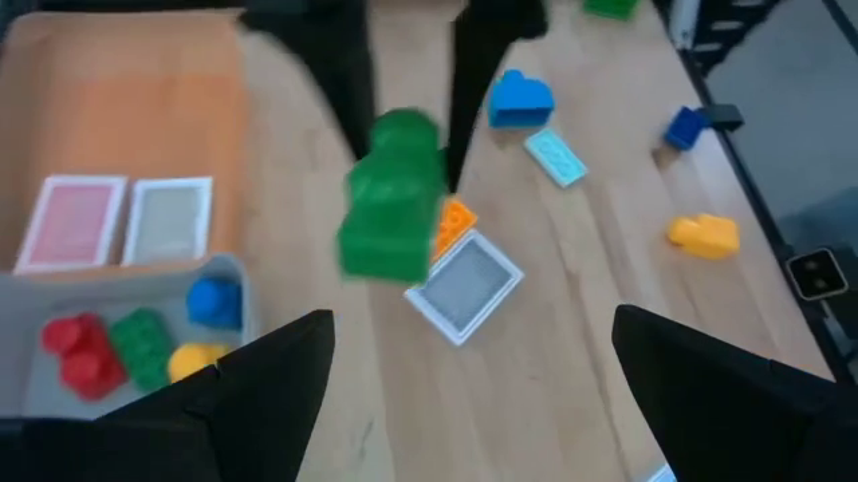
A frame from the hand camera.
Prompt: wondering how long the grey card is
Response: About 0.091 m.

Prompt: From this photo, how wide is the grey card?
Response: About 0.064 m.

Prompt: The small orange brick is how far from the camera?
Response: About 0.404 m.

Prompt: Kindly provide the distance between the small orange brick at column 452, row 222 and the orange tray at column 128, row 122.
Response: About 0.337 m.

